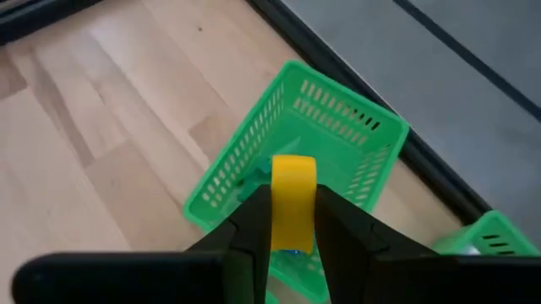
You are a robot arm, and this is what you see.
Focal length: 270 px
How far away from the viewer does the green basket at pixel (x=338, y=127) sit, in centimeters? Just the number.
25.7
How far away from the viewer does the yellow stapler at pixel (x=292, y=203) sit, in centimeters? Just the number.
10.0
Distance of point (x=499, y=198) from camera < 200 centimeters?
Yes
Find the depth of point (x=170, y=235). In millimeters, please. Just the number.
230
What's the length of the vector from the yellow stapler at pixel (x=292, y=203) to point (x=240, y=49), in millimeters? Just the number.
238
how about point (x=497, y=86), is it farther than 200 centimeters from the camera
No
